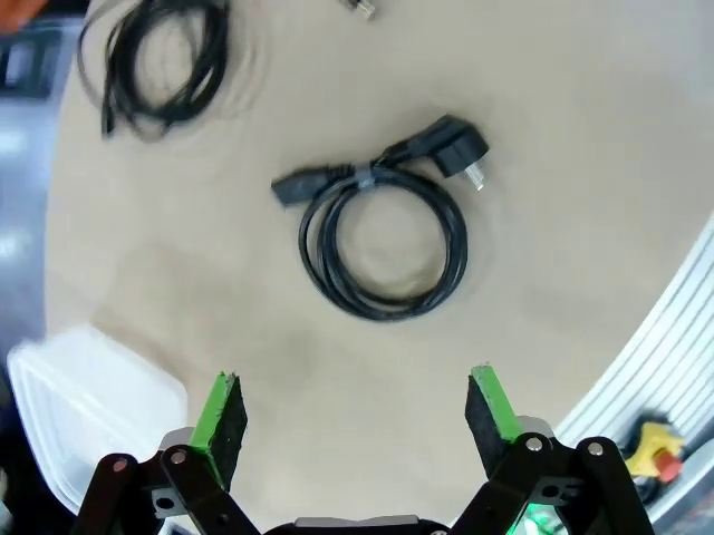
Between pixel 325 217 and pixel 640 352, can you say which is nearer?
pixel 325 217

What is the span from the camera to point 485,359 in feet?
1.085

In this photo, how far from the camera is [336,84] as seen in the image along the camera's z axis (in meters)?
0.271

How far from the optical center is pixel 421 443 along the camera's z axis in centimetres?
38.0

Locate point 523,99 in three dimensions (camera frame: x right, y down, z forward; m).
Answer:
(0.119, -0.124, 0.249)

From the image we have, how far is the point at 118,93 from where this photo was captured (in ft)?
0.950

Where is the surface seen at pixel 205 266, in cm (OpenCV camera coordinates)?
(-13.5, -0.8, 35.1)

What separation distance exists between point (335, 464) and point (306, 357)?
0.145m

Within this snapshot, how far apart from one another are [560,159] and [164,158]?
323 millimetres

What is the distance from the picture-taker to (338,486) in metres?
0.431

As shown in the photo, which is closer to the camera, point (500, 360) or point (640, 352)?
point (500, 360)

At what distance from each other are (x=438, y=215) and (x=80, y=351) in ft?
1.260

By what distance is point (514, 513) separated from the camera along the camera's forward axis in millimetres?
73

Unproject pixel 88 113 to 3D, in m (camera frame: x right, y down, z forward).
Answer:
(-0.263, -0.161, 0.317)

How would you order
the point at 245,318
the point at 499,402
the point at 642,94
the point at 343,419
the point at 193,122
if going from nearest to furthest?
the point at 499,402
the point at 642,94
the point at 193,122
the point at 245,318
the point at 343,419

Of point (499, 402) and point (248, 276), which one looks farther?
point (248, 276)

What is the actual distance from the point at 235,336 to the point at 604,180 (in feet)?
1.139

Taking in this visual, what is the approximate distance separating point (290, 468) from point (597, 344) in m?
0.355

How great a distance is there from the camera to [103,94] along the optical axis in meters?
0.306

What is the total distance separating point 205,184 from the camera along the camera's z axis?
32.1 centimetres

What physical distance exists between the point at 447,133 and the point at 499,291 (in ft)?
0.435

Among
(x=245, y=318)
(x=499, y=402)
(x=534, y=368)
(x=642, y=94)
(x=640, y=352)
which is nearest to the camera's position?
(x=499, y=402)

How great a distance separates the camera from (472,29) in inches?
9.33
